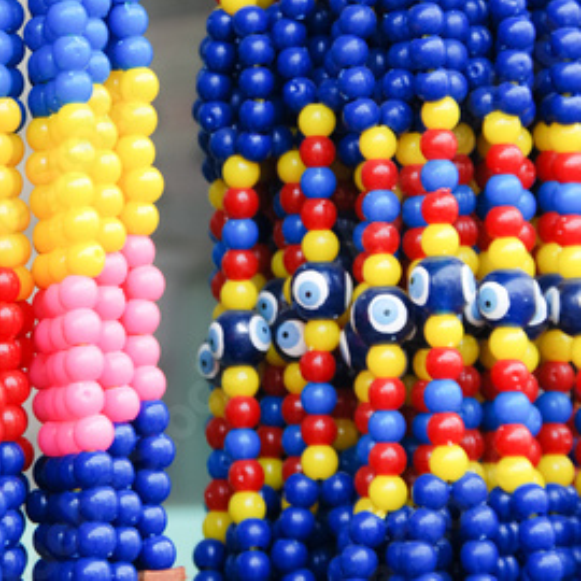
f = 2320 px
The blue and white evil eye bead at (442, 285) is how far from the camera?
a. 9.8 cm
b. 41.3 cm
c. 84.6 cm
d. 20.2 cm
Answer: b
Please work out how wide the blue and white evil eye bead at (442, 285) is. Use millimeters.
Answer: 11 mm
